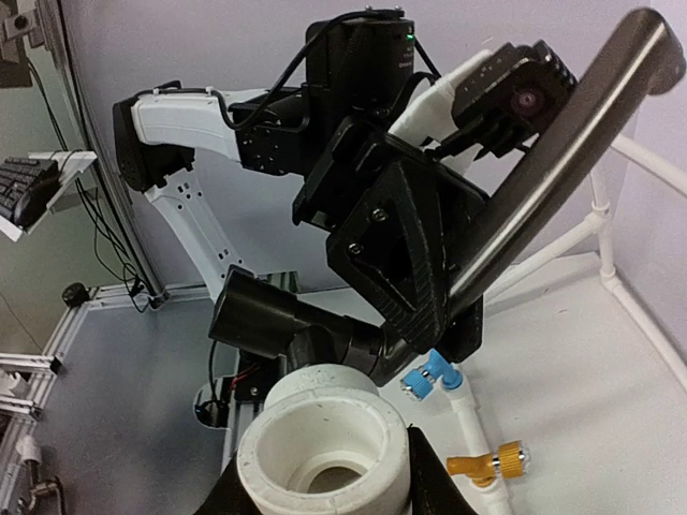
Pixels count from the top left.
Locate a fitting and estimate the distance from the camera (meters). (x=322, y=451), 0.080 m
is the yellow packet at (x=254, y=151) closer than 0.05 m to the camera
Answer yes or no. Not visible
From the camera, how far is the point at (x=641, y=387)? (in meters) 0.444
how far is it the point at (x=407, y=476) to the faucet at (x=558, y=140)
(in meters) 0.105
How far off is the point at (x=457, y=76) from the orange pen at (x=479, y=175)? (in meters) No orange pen in this image
